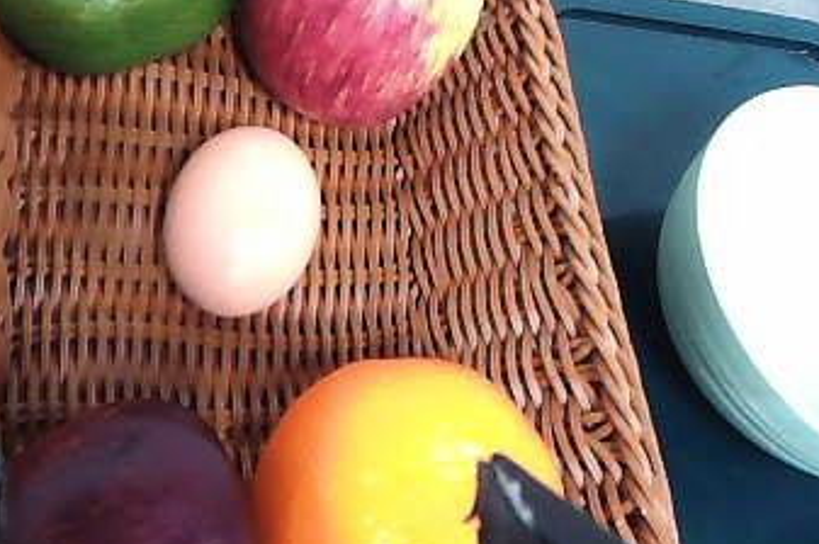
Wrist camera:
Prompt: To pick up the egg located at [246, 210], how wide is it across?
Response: 0.044m

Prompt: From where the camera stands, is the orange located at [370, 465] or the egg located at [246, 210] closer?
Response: The orange

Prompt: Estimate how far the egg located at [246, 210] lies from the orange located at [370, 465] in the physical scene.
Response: 0.081m

